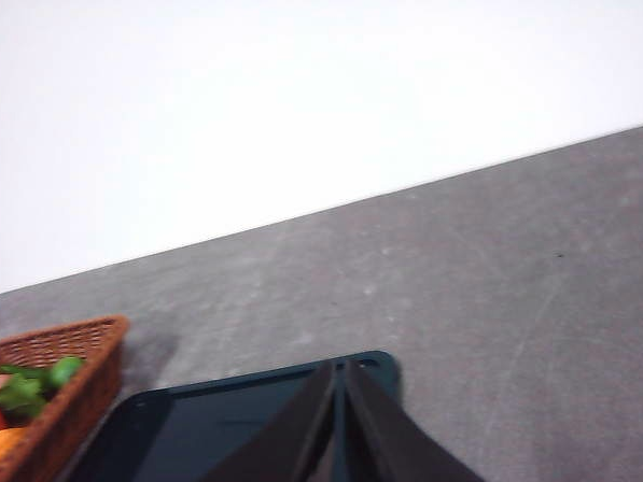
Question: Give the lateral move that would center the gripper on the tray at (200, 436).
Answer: 11.0 centimeters left

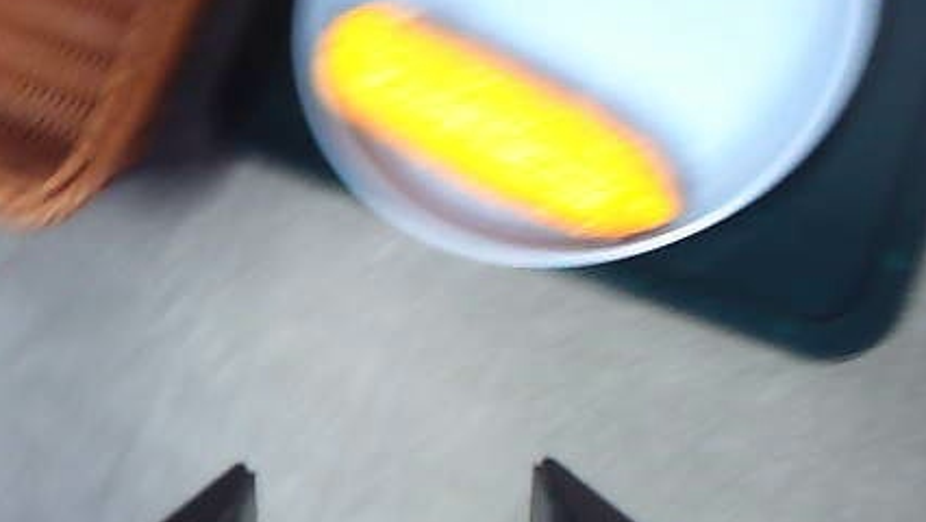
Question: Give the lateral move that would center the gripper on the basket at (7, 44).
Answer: 17.3 centimeters left

